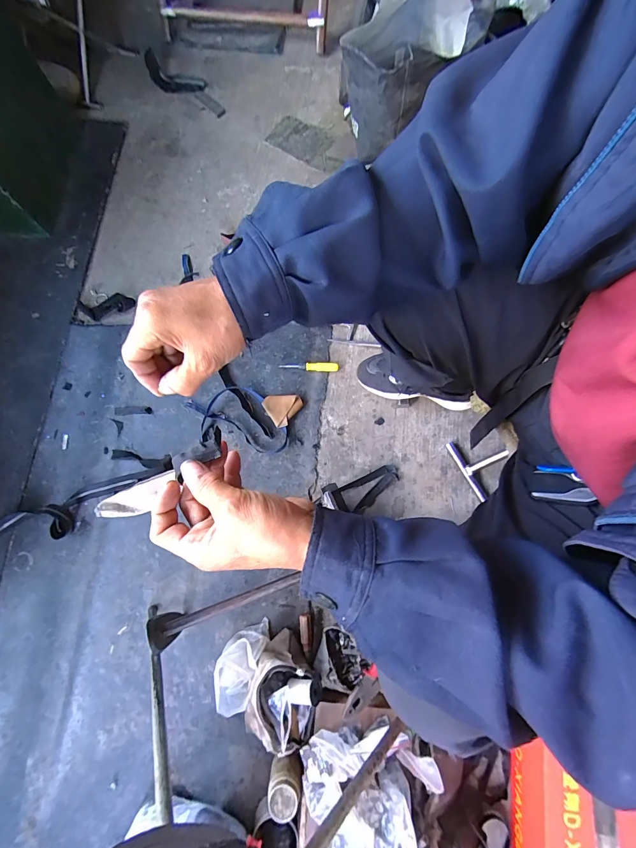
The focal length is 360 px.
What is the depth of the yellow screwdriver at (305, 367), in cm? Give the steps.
Edges: (279, 367), (339, 367)
Real span parallel to the image plane ~ 13.6 cm
Apparent span = 339 - 279 = 60 px
Distance from the camera = focal length * real span / apparent span = 360 * 13.6 / 60 = 81.6 cm
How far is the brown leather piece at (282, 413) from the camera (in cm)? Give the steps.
Edges: (261, 405), (303, 405)
Real span parallel to the image plane ~ 9.5 cm
Apparent span = 303 - 261 = 42 px
Distance from the camera = focal length * real span / apparent span = 360 * 9.5 / 42 = 81.4 cm
